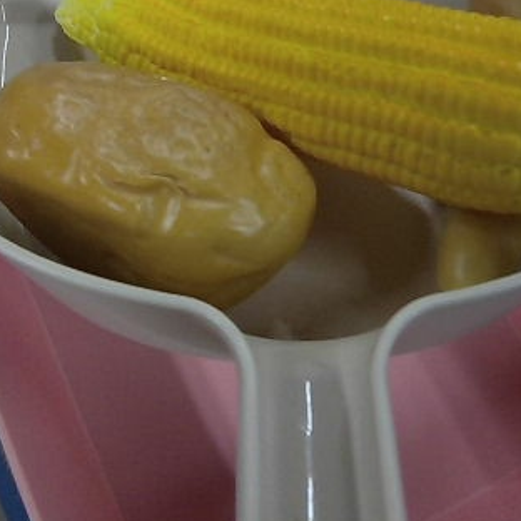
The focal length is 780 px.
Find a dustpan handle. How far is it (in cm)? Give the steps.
Pixel: (318, 448)
Endpoints: (239, 445), (394, 445)
Size in the image = 394 - 239 = 155 px
Actual size ≈ 2.6 cm
Depth = focal length * actual size / size in the image = 780 * 2.6 / 155 = 13.1 cm
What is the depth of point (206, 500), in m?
0.38
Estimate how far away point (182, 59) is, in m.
0.20
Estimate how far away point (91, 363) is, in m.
0.40
